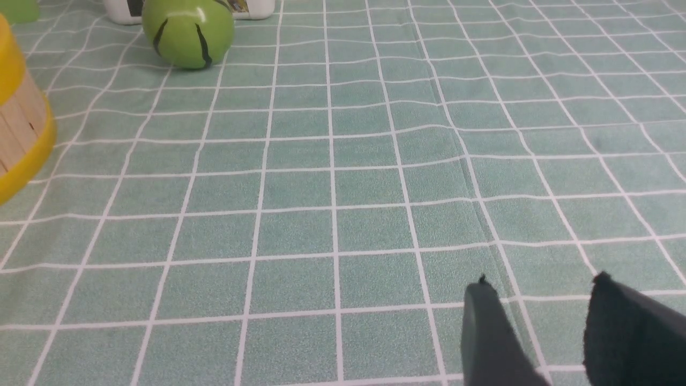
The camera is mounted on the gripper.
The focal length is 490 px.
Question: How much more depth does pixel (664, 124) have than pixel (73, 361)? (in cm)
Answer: 14.3 cm

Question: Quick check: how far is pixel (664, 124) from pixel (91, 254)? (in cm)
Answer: 41.9 cm

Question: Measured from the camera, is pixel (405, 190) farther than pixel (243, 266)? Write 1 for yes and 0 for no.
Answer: 1

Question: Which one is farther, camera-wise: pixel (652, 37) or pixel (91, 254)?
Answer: Pixel (652, 37)

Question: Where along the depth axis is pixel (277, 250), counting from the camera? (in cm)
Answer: 29.0 cm

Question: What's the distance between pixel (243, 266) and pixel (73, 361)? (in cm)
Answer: 9.4 cm

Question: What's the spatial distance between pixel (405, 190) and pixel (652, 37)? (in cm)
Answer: 35.4 cm

